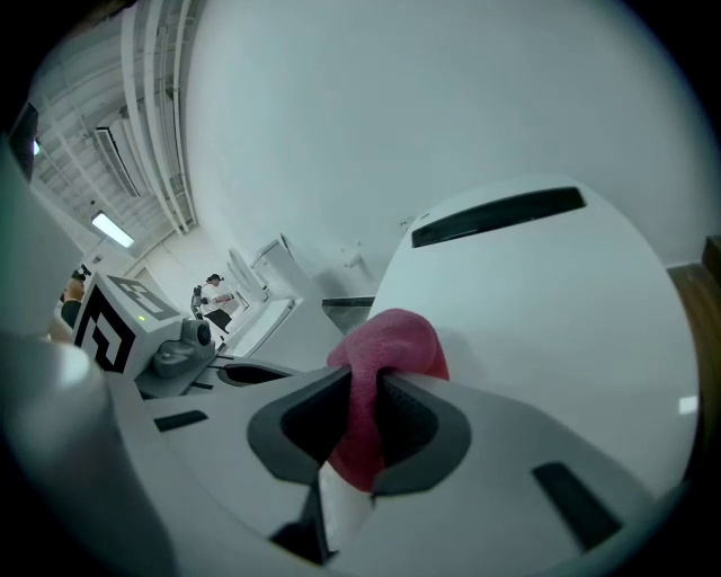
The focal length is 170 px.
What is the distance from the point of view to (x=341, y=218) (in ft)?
2.590

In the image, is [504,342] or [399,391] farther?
[504,342]

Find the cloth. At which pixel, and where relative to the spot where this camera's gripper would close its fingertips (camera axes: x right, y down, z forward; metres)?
[388, 344], offset (0.023, -0.017, -0.004)

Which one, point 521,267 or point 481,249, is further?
point 481,249

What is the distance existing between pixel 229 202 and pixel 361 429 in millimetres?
2051

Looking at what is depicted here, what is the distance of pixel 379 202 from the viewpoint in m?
0.634

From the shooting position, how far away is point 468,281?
0.194 meters

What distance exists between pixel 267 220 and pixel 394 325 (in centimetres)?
139.9

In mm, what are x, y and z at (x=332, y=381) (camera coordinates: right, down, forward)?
(-15, 48, 79)

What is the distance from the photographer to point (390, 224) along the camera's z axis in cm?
67.7

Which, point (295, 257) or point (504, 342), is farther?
point (295, 257)

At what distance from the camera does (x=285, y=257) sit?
2.702 ft

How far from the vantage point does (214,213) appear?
1.789 m

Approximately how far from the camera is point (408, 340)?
10.6 cm

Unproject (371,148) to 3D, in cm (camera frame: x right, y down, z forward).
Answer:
(3.0, -48.1, 49.7)

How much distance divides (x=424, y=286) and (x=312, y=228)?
2.894ft

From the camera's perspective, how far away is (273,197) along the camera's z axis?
95.9 centimetres

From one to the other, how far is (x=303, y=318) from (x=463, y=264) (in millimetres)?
823
